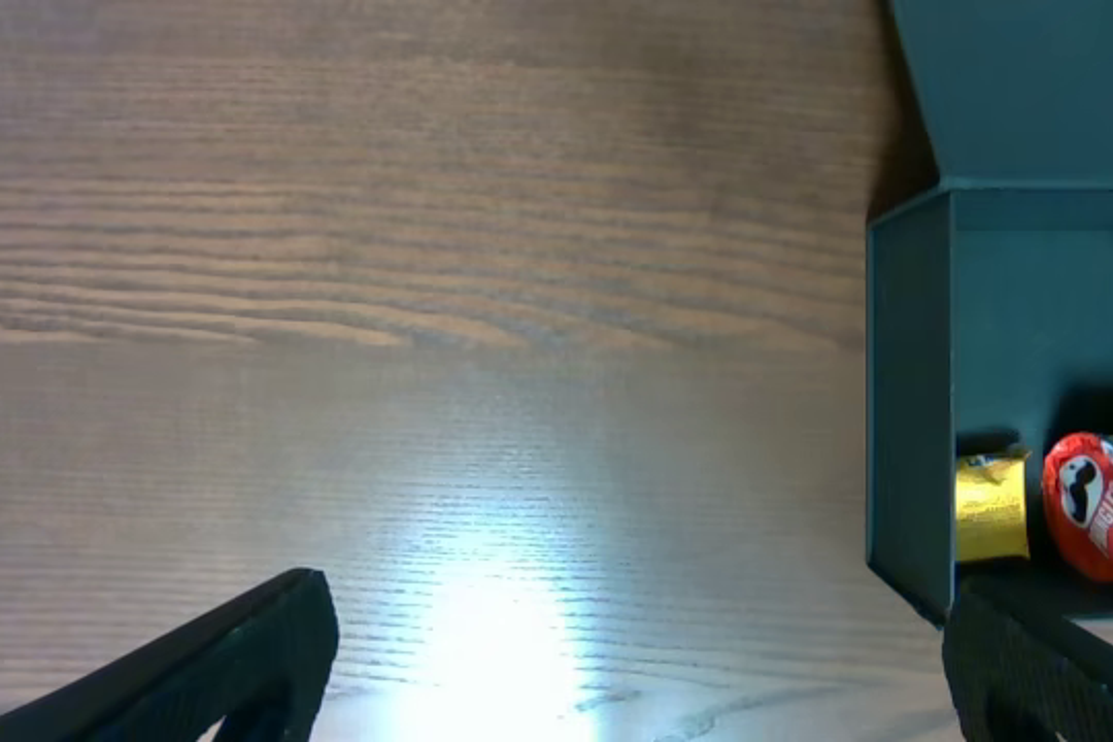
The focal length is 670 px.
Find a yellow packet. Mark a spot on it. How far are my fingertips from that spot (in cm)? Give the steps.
Where the fingertips would meet: pixel (629, 609), depth ~ 9.5 cm
Yellow packet: pixel (990, 475), depth ~ 32.6 cm
Forward = object depth - fingertip depth = 32.6 - 9.5 = 23.1 cm
Right of the fingertips ~ 17.5 cm
Down from the fingertips ~ 1.6 cm
Straight-line distance = sqrt(forward**2 + right**2 + down**2) = sqrt(23.1**2 + 17.5**2 + 1.6**2) = 29.0 cm
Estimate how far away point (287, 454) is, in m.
0.341
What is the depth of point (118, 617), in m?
0.341
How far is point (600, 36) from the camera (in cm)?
33.8
